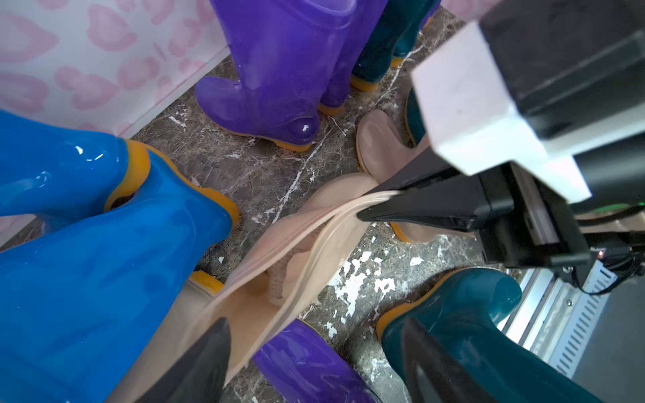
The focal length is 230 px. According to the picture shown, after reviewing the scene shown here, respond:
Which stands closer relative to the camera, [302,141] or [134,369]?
[134,369]

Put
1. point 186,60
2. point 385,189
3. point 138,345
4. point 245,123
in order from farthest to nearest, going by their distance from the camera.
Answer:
1. point 186,60
2. point 245,123
3. point 138,345
4. point 385,189

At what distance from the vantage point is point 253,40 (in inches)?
9.84

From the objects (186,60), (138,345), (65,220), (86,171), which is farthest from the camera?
(186,60)

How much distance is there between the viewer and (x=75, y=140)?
9.90 inches

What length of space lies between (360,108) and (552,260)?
0.428 meters

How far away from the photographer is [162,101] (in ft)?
1.510

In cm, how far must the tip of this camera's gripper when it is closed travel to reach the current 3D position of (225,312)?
9.9

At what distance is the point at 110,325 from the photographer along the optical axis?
0.640 ft

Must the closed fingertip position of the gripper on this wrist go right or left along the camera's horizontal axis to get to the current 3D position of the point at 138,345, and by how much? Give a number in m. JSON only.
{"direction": "left", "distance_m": 0.162}

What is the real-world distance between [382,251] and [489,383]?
20.2 cm

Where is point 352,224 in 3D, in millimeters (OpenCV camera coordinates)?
(29, 17, 174)

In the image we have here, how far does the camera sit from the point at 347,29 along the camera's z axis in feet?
0.658

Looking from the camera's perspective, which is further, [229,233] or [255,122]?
[255,122]

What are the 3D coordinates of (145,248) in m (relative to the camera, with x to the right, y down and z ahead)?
(-0.192, 0.050, 0.256)

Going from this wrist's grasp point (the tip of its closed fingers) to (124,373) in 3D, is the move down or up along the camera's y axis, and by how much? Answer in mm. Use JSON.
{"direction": "down", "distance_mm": 89}

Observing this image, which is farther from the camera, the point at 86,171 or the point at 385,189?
the point at 86,171

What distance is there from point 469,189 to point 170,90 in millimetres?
565

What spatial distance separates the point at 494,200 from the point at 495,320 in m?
0.313

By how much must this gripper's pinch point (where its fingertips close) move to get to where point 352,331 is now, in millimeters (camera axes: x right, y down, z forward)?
(61, 150, 274)

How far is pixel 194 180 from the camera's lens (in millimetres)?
421

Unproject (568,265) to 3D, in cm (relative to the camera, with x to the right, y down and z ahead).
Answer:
(11.0, 2.6, 9.8)

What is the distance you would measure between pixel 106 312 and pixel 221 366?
19.2cm

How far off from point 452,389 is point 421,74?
8.4 cm

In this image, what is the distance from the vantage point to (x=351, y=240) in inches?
7.25

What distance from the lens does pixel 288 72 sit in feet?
0.834

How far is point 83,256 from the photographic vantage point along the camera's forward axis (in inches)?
8.86
